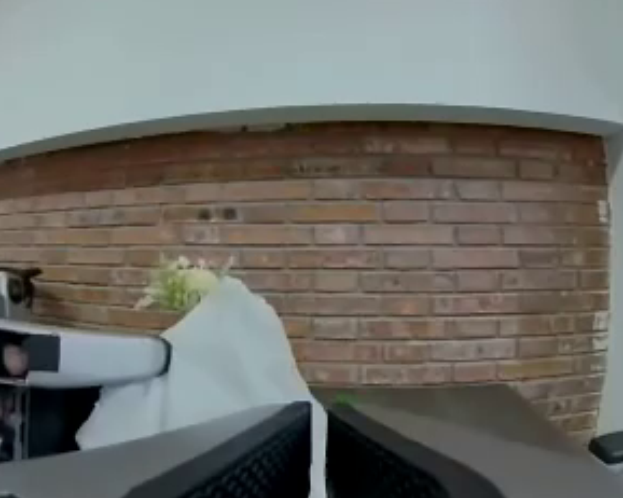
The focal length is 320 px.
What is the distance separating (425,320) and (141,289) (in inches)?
30.34

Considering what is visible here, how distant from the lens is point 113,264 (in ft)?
2.872

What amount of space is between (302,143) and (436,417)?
0.714 m

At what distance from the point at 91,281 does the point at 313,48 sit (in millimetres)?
897

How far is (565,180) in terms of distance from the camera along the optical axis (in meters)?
0.726

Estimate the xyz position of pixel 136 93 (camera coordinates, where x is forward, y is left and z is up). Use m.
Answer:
(0.734, 0.451, 0.395)

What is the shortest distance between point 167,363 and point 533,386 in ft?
3.010

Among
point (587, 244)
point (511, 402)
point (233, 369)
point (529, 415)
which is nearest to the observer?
point (233, 369)

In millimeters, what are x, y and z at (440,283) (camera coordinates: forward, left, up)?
(766, -320, -87)

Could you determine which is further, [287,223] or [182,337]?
[287,223]

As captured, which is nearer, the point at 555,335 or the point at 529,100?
the point at 529,100

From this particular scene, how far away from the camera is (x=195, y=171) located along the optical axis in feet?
2.790

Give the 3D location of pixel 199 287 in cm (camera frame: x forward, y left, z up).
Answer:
(62.9, 22.3, -7.7)

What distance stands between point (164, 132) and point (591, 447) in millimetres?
1199

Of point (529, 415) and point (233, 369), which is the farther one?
point (529, 415)

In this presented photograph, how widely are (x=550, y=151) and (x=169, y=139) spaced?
106.4 cm

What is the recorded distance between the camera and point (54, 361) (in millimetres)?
141

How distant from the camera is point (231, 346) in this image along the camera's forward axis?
17.6 centimetres

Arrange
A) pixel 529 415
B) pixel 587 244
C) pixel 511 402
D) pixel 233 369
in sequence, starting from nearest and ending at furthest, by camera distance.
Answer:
pixel 233 369
pixel 529 415
pixel 511 402
pixel 587 244

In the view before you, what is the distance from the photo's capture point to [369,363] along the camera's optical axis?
0.781m

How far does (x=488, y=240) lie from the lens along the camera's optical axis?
753mm

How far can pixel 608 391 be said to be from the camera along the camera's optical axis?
2.159 ft

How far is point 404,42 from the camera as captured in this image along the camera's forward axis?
65.8cm
